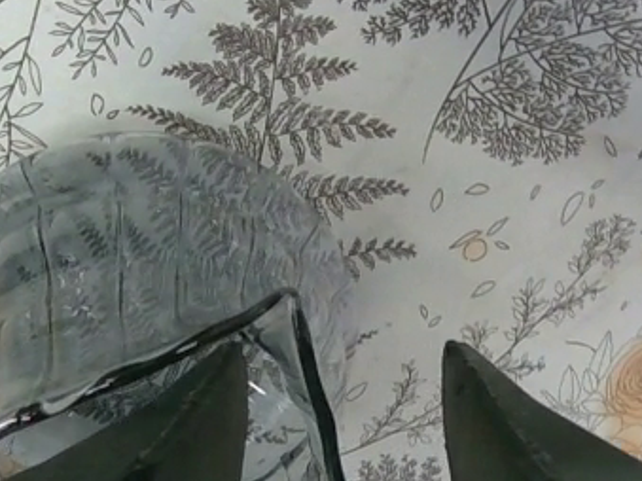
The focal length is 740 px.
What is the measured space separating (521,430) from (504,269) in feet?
0.452

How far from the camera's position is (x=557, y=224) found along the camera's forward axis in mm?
224

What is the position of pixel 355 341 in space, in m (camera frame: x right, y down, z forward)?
(0.011, 0.031, 0.228)

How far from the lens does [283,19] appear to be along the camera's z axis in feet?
0.608

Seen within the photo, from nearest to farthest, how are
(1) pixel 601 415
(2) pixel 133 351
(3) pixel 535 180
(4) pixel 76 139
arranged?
1. (2) pixel 133 351
2. (4) pixel 76 139
3. (3) pixel 535 180
4. (1) pixel 601 415

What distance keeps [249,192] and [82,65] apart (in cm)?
5.0

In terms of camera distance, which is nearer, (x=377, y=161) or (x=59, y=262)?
(x=59, y=262)

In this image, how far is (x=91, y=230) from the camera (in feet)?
0.495

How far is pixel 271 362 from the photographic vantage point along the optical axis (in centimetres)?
11.9

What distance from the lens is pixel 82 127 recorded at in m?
0.187

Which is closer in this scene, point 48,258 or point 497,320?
point 48,258

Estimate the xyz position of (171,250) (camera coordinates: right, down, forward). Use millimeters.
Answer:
(-30, 2, 149)

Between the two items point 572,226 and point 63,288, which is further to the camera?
point 572,226

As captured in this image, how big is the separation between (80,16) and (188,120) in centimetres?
3.5

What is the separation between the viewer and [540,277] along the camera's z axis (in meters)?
0.230

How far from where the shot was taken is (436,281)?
22.4cm

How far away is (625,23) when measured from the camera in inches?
7.94

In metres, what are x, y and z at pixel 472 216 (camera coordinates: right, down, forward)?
(0.045, -0.007, 0.217)

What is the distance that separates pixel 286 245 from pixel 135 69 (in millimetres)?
57

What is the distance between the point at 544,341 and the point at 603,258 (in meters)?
0.033

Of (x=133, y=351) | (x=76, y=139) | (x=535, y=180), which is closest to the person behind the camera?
(x=133, y=351)

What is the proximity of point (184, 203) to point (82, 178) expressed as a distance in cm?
2.4

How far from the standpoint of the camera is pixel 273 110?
7.64 inches
